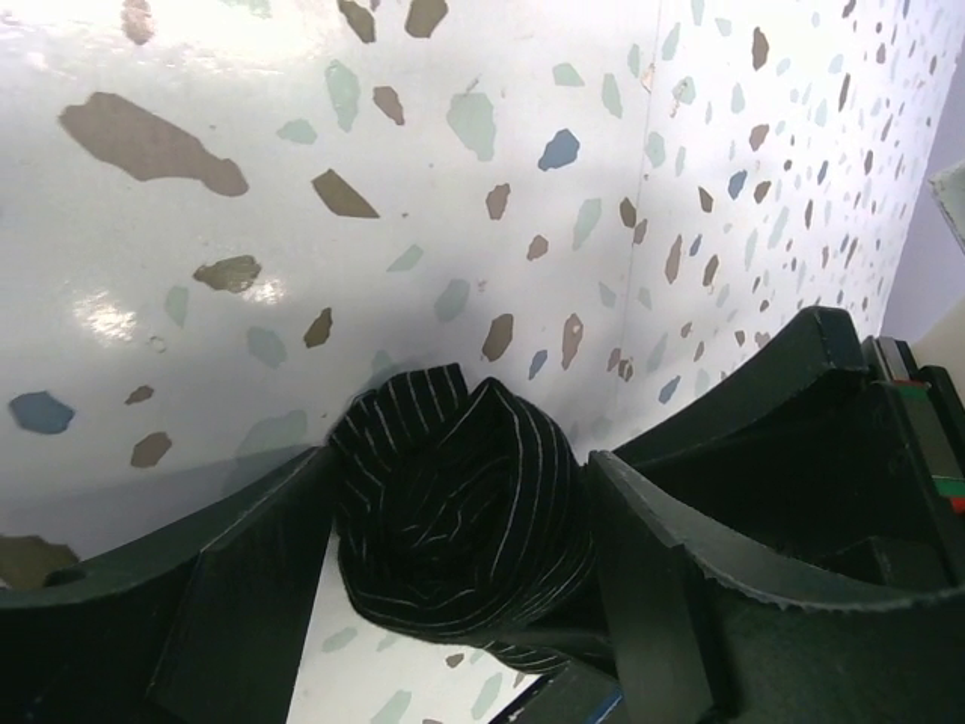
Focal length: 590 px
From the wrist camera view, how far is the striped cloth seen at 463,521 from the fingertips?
Distance is 1.4 cm.

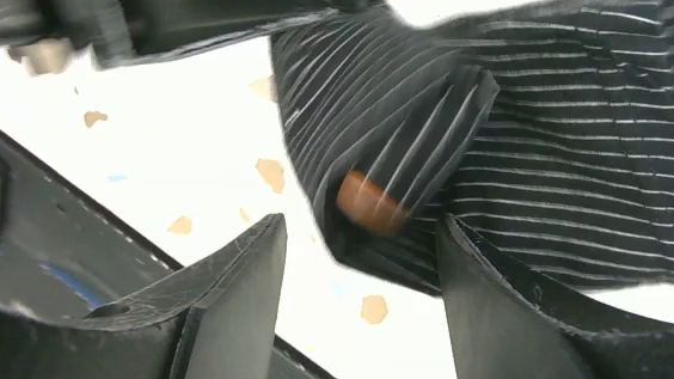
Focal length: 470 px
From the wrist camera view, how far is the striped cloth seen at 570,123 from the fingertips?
Distance is 7.2 cm.

